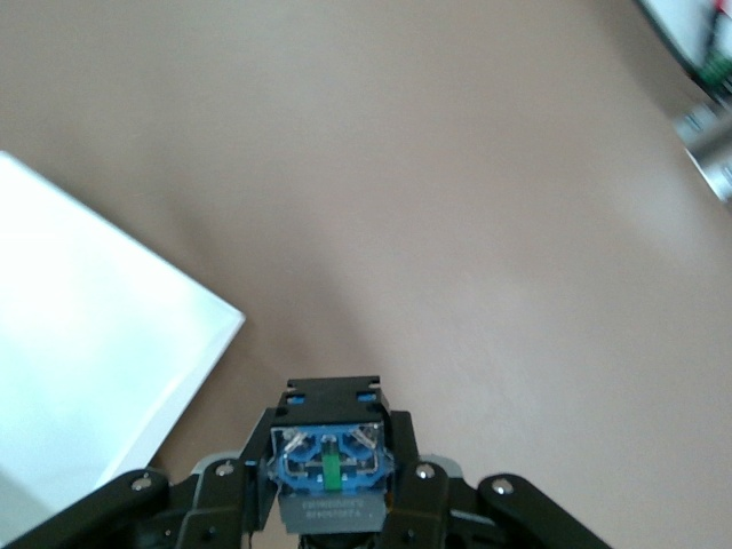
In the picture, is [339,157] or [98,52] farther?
[98,52]

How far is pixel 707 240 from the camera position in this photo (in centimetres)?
39.0

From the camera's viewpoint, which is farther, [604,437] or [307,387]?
[604,437]

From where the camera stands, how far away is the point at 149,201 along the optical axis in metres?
0.43

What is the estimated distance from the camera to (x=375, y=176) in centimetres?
41.9

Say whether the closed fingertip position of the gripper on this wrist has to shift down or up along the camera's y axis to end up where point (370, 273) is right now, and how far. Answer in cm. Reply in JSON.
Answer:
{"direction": "up", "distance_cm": 6.2}

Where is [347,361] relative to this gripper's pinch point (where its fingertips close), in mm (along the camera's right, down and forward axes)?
(-9, 18, 236)

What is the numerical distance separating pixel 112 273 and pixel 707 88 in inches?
22.67

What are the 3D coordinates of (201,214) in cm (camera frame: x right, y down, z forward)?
(-16.1, -6.0, 42.6)

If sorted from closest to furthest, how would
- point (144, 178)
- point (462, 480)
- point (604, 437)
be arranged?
point (462, 480), point (604, 437), point (144, 178)

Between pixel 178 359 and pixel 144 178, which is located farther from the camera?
pixel 144 178

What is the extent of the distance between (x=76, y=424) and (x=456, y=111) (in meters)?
0.46

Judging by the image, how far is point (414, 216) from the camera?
0.41 meters

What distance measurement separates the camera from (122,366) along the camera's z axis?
39.8 cm

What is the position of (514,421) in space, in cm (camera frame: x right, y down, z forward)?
(12.7, 12.7, 38.5)

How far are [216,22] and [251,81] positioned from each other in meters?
0.08

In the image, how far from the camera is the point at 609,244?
0.40 m

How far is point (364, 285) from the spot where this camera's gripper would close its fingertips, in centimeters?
24.9

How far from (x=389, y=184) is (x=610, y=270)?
0.21 metres

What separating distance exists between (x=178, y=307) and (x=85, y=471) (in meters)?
0.17

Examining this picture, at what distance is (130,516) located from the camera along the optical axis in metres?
0.10

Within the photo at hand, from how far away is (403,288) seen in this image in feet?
1.33

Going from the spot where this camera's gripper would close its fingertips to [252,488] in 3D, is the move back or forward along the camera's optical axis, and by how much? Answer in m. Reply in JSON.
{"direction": "back", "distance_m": 0.045}

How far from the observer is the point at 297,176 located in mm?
424

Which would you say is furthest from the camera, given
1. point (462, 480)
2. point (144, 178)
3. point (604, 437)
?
point (144, 178)

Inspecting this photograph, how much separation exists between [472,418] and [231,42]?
1.426ft

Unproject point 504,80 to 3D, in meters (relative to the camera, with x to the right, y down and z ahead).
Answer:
(0.131, -0.188, 0.424)
